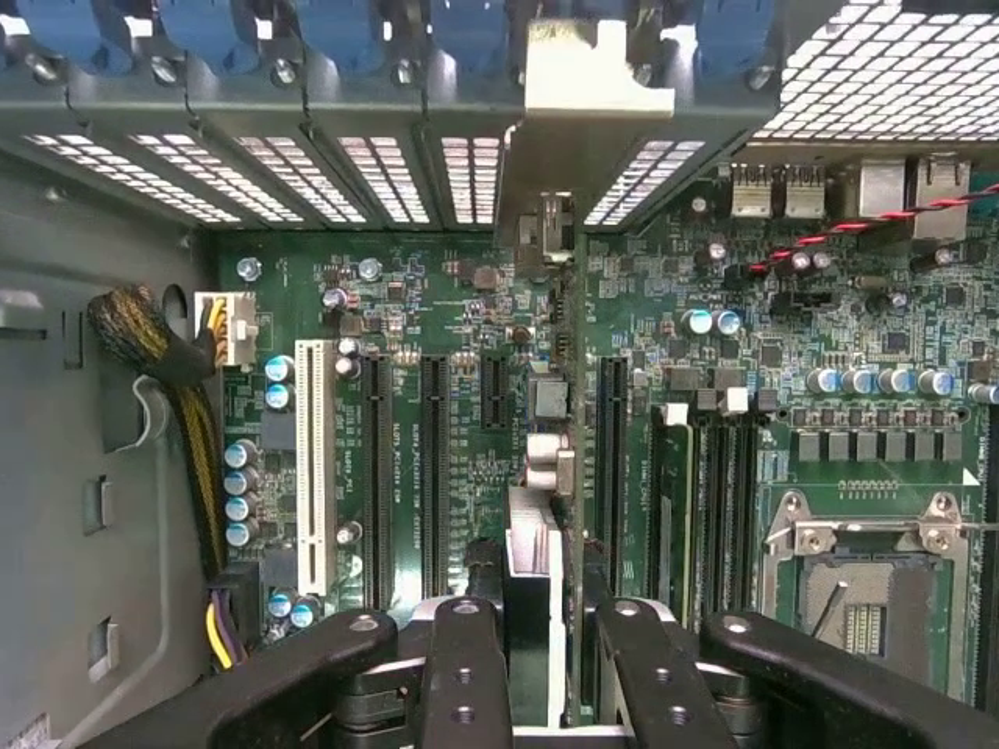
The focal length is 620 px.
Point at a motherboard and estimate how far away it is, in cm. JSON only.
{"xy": [782, 437], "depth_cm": 22.0}
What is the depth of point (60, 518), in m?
0.144
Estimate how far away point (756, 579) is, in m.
0.223
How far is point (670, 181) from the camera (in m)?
0.151
